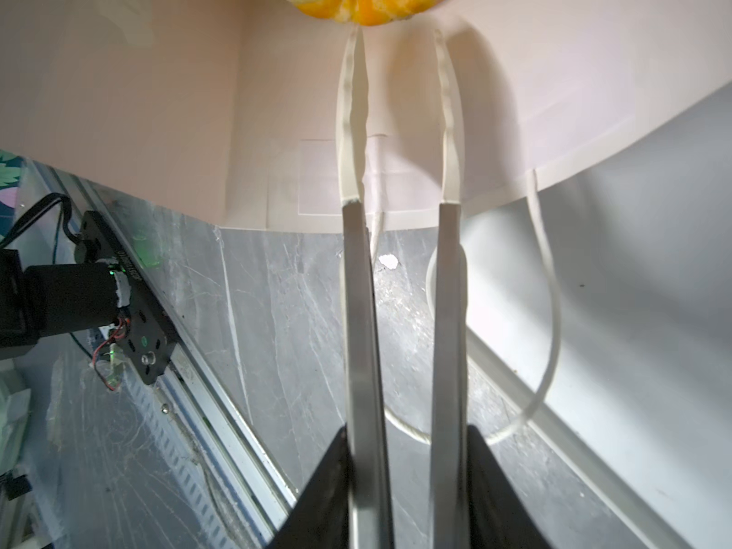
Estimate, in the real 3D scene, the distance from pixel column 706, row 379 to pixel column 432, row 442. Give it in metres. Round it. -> 0.13
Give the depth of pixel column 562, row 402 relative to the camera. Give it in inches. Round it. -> 6
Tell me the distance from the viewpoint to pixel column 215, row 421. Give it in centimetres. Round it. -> 31
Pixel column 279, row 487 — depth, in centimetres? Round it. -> 27
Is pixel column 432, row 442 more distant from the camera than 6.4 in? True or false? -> False
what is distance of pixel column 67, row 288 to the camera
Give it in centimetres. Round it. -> 33
